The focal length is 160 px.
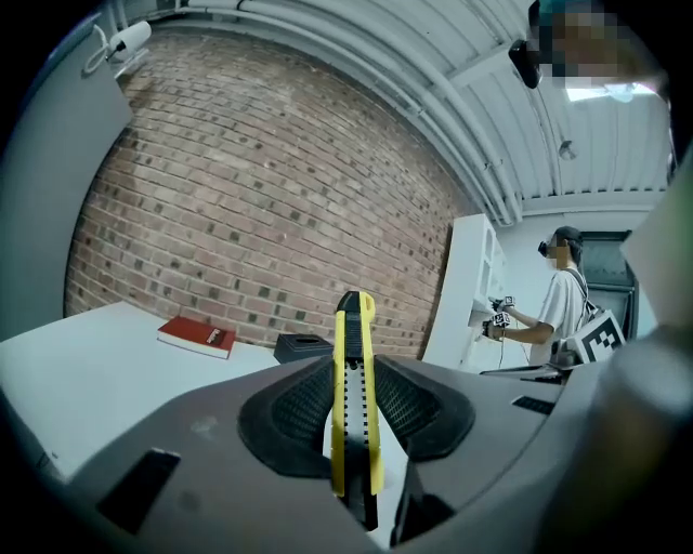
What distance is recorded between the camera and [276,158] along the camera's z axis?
590 mm

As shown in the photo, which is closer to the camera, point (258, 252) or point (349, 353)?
point (349, 353)

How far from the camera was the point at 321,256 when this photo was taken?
2.383 feet

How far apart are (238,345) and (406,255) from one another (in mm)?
997

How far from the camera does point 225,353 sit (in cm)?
41.1

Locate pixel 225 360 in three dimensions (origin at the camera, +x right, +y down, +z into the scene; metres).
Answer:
(-0.384, 0.265, 0.405)

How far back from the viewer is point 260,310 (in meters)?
0.608

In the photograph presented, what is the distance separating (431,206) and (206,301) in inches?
57.89

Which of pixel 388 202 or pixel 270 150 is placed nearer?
pixel 270 150

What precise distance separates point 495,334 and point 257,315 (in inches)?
53.95

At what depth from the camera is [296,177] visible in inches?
25.31

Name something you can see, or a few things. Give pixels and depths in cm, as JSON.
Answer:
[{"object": "knife", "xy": [355, 390], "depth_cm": 9.6}]

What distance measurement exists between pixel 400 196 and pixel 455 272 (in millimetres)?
671

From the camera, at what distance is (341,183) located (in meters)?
0.752

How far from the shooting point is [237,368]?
1.310 ft

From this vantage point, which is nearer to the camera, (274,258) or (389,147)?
(274,258)

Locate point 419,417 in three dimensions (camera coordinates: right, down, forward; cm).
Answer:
(3.2, 6.3, 5.6)

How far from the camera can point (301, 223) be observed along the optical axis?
0.673 metres
